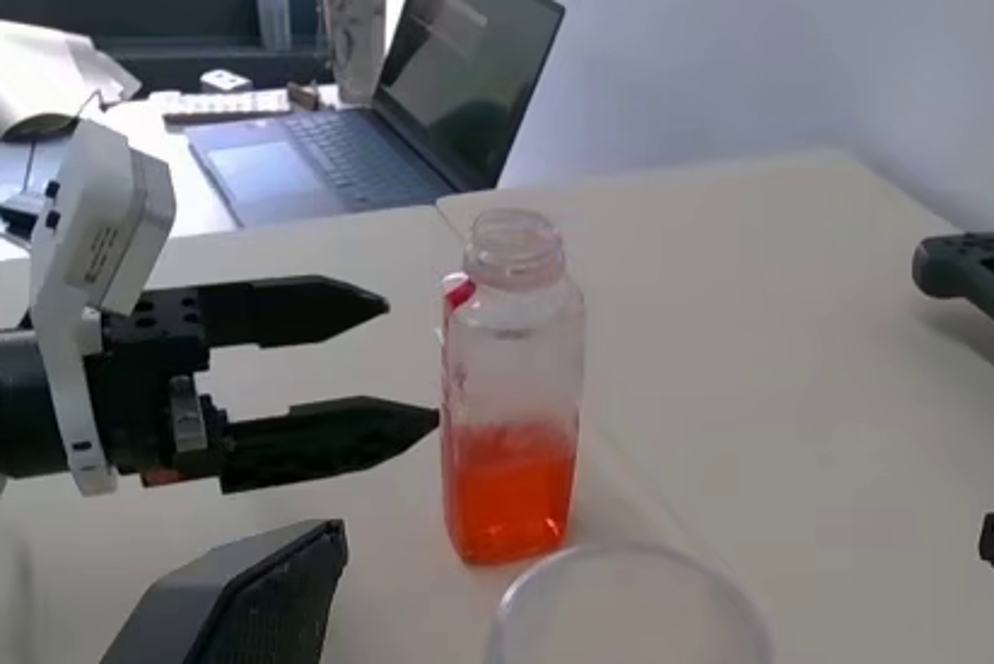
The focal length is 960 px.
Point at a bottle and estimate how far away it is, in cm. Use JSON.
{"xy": [517, 307], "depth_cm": 36.1}
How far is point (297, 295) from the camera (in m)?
0.386
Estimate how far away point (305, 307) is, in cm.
39.1
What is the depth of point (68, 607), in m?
0.392
